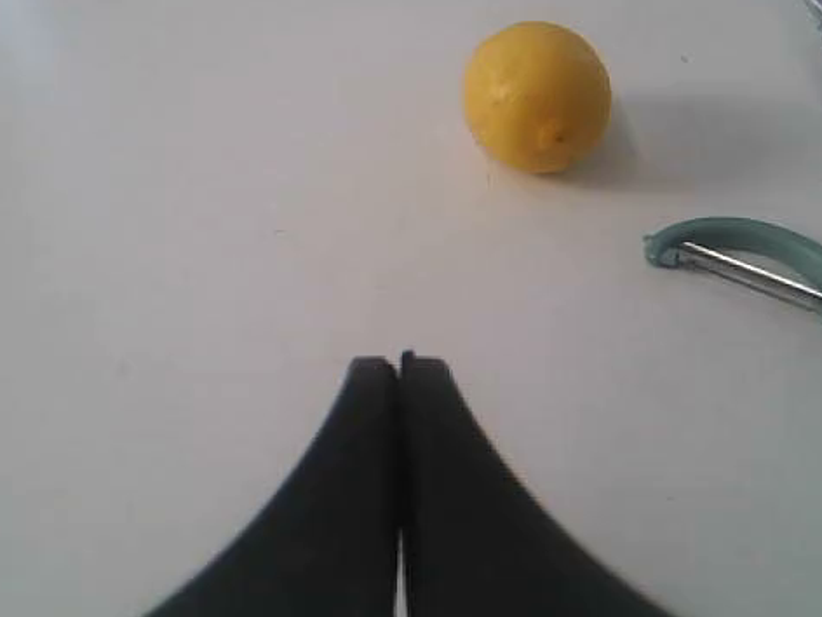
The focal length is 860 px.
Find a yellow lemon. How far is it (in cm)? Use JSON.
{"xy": [537, 100], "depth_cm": 29.1}
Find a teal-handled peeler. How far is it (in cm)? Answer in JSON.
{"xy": [807, 288], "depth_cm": 27.1}
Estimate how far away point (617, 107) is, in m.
0.357
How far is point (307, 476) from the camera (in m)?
0.085
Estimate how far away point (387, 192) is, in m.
0.330
